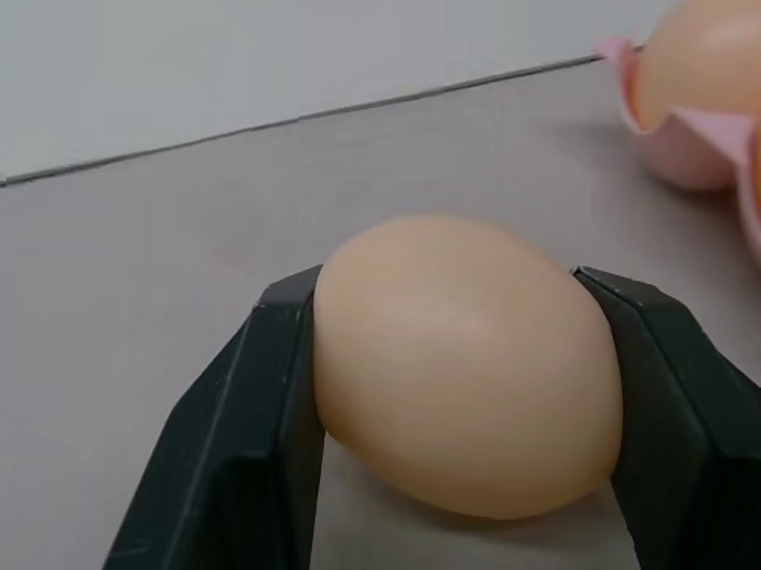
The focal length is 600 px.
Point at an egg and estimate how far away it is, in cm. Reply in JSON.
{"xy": [468, 367], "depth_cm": 7.5}
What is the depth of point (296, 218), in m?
0.147
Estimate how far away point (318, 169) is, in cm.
16.2
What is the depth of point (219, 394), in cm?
6.8
